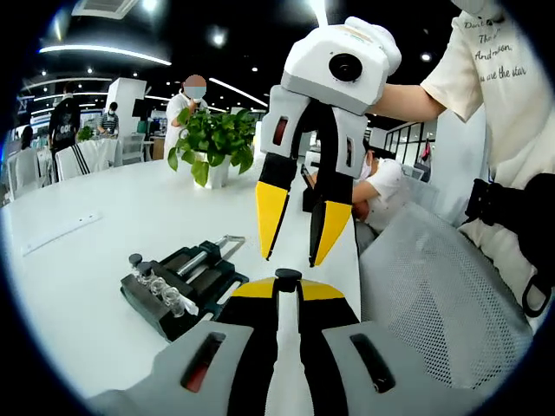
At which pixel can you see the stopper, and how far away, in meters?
[287, 276], 0.120 meters

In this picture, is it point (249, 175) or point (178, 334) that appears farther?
point (249, 175)

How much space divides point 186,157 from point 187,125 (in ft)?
0.404

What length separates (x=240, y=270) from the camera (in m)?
0.278

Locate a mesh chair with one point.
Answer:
(434,277)

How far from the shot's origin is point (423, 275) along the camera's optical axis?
190mm

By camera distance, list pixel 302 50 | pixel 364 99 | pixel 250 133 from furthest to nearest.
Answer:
1. pixel 250 133
2. pixel 364 99
3. pixel 302 50

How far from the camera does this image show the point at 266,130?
12.7 cm

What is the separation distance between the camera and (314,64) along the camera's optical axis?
100 millimetres

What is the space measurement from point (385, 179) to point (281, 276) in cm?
79.2

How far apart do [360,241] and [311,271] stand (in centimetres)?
65.3

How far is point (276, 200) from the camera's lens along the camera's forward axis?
0.392 ft

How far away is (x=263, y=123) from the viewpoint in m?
0.128

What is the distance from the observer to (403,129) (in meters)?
4.194

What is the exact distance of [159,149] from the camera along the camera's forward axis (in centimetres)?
313.6

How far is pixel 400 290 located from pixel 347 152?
224 millimetres

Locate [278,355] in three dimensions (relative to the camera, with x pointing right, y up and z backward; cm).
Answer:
(-0.6, -16.9, -14.8)

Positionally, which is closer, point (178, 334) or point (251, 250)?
point (178, 334)

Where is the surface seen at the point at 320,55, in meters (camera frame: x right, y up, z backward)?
(0.024, 0.096, -0.091)
